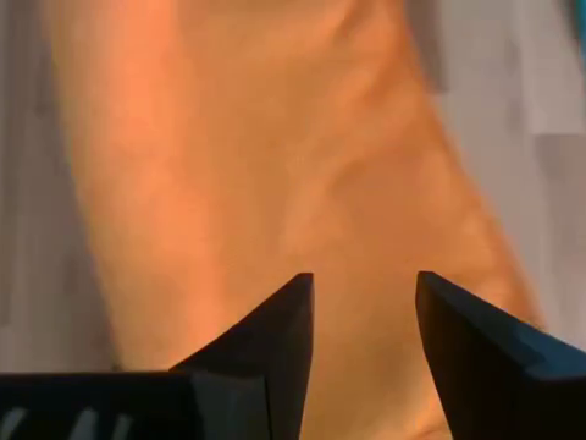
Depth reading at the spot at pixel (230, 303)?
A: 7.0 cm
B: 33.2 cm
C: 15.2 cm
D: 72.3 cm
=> C: 15.2 cm
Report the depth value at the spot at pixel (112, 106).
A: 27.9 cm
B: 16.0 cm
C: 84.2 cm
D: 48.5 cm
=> B: 16.0 cm
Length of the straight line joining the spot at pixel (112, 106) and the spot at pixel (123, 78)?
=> 1.3 cm
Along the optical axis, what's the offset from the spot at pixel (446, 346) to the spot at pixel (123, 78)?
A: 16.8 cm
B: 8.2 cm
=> B: 8.2 cm
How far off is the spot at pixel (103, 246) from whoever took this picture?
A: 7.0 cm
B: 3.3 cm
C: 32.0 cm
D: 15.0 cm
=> D: 15.0 cm
